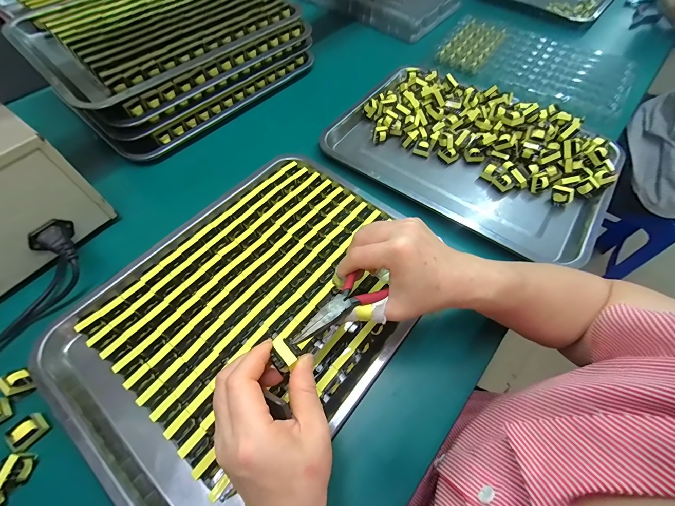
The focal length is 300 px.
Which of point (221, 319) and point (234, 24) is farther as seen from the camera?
point (234, 24)

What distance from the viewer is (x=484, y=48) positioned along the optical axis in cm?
60.3

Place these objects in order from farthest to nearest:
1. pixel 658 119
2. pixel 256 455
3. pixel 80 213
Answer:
pixel 658 119 > pixel 80 213 > pixel 256 455

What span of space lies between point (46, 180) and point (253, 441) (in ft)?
1.13

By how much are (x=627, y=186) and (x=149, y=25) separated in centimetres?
111.3

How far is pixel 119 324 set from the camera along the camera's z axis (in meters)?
0.31

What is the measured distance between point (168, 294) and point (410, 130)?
407 millimetres

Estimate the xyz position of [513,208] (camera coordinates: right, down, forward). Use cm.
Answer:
(24.5, -6.3, 41.8)

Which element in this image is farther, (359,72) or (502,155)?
(359,72)

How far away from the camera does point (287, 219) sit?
0.38m

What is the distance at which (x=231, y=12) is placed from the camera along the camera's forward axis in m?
0.50

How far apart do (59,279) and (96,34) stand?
1.215 ft

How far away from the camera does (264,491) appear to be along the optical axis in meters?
0.17

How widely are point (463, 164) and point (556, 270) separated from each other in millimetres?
222

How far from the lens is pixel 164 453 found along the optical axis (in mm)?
281

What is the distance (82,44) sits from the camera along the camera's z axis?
430mm

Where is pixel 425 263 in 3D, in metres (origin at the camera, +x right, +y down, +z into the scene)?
(0.066, 0.008, 0.227)

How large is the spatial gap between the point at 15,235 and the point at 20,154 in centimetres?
9.1

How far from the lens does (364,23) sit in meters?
0.67

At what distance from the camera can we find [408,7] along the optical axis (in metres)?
0.64

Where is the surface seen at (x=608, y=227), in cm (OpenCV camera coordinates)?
(105.8, -10.1, 116.8)

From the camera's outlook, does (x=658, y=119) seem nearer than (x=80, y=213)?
No

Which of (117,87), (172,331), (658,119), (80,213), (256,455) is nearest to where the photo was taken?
(256,455)
